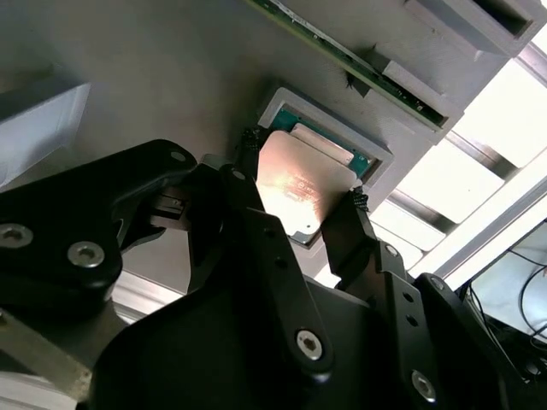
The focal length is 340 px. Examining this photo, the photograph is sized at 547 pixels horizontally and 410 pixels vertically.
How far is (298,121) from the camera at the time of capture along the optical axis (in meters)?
0.136

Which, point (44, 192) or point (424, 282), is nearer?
point (44, 192)

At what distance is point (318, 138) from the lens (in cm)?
13.8

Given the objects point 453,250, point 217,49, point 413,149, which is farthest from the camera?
point 453,250

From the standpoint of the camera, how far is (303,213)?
0.151 metres

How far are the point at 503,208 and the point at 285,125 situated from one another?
0.425 feet

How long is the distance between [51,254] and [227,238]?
0.041 meters

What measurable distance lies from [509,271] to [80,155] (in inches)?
54.04

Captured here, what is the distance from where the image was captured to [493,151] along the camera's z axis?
0.531 ft

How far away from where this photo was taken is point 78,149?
0.509ft

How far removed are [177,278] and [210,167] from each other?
105 millimetres

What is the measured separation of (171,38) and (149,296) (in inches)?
6.13

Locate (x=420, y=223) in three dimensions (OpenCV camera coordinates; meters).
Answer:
(0.081, 0.011, 0.184)

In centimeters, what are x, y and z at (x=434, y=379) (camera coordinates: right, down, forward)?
(3.3, 3.6, 6.8)

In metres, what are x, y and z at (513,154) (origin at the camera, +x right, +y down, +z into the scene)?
(0.116, -0.024, 0.162)

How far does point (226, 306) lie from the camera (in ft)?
0.237

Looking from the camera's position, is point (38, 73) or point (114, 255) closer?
point (114, 255)

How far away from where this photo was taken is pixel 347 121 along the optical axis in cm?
14.3

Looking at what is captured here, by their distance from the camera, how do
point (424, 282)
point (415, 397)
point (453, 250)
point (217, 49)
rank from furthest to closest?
point (453, 250) → point (217, 49) → point (424, 282) → point (415, 397)

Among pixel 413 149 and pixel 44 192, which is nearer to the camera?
pixel 44 192

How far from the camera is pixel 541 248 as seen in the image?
1097 mm

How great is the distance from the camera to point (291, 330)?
0.063 m

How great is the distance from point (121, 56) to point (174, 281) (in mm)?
123
